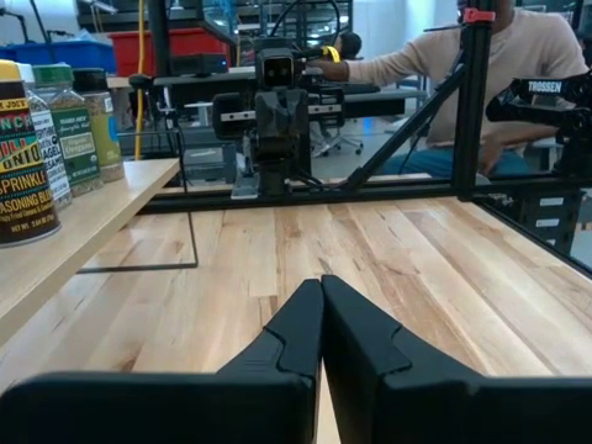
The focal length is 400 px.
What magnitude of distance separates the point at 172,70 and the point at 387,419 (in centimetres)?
134.8

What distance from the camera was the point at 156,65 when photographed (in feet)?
3.858

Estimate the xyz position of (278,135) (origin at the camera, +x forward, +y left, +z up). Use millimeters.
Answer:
(691, 31, 150)

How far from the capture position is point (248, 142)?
0.741m

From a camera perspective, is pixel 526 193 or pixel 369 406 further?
pixel 526 193

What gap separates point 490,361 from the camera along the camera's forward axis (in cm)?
33.3

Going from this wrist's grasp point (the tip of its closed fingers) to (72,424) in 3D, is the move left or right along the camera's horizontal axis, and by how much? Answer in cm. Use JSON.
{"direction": "left", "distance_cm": 2.8}

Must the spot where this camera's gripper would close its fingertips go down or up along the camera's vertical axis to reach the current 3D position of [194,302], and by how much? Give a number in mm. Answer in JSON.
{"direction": "down", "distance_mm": 76}

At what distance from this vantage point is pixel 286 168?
76.5cm

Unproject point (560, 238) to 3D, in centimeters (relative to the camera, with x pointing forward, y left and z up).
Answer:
(89.7, -59.1, -3.7)

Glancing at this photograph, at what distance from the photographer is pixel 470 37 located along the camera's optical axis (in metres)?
0.716

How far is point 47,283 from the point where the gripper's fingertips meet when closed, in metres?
0.181

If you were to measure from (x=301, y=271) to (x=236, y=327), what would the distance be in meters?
0.142

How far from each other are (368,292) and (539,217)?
2.004ft

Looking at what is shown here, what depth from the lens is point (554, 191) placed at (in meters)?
0.852

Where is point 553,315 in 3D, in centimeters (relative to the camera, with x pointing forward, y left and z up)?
(39.0, -25.0, -9.1)

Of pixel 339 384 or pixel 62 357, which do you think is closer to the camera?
pixel 339 384

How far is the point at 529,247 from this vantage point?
1.852 ft

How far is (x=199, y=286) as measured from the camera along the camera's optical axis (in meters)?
0.512

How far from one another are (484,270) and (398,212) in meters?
0.257

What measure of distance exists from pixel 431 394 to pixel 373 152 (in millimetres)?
877

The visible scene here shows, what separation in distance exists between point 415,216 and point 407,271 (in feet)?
0.755

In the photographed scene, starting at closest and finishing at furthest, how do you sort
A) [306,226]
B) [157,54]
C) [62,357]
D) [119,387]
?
[119,387]
[62,357]
[306,226]
[157,54]

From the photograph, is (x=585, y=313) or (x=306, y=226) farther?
(x=306, y=226)

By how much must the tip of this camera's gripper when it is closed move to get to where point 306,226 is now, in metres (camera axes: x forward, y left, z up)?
(0.590, -0.010, 0.013)

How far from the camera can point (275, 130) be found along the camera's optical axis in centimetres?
67.2

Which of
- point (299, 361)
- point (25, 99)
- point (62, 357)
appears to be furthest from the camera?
point (62, 357)
